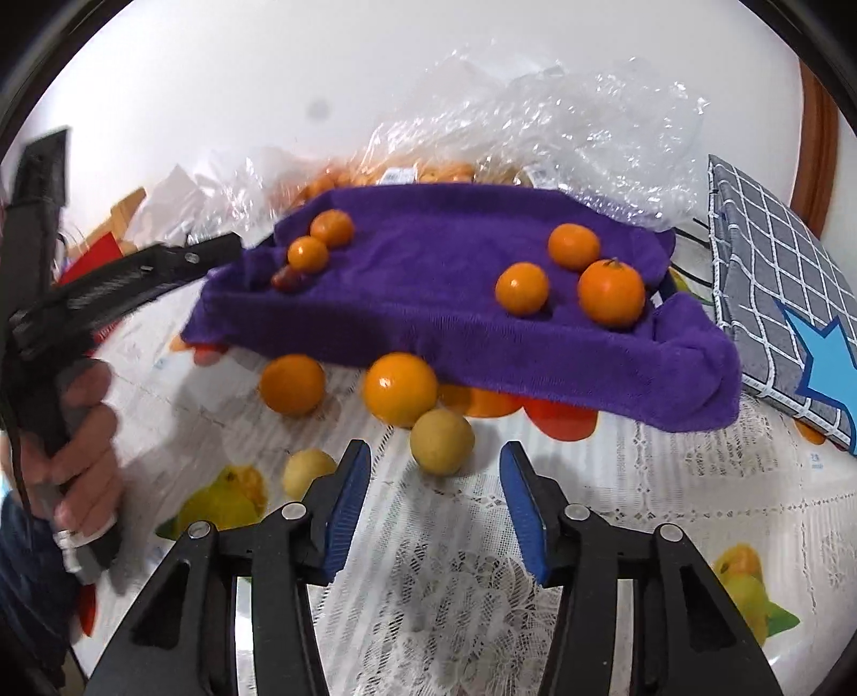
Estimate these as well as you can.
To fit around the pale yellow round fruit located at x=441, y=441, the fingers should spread 3cm.
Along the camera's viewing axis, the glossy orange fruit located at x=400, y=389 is 14cm out.
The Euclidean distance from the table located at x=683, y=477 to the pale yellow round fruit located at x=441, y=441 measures 12cm.
